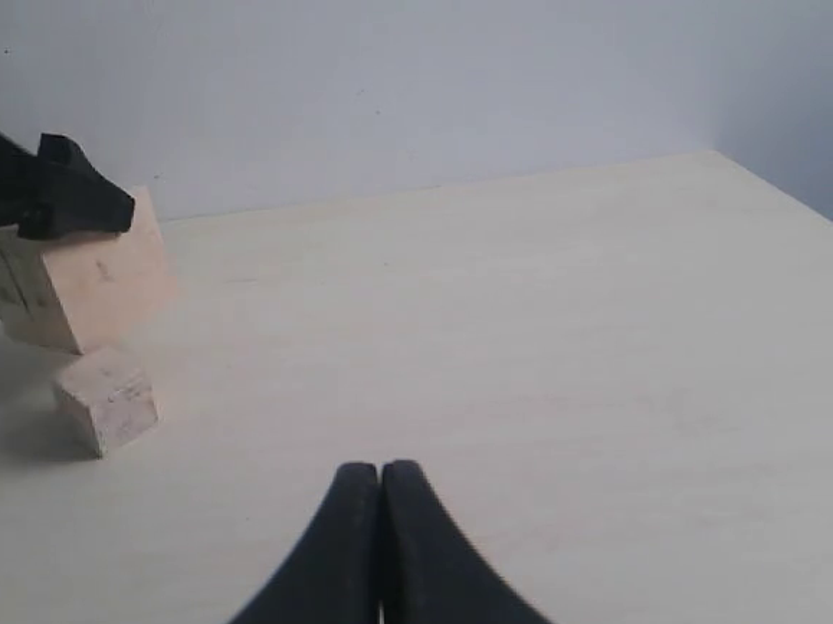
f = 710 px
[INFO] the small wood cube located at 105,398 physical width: 49 mm
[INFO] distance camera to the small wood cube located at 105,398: 380 mm
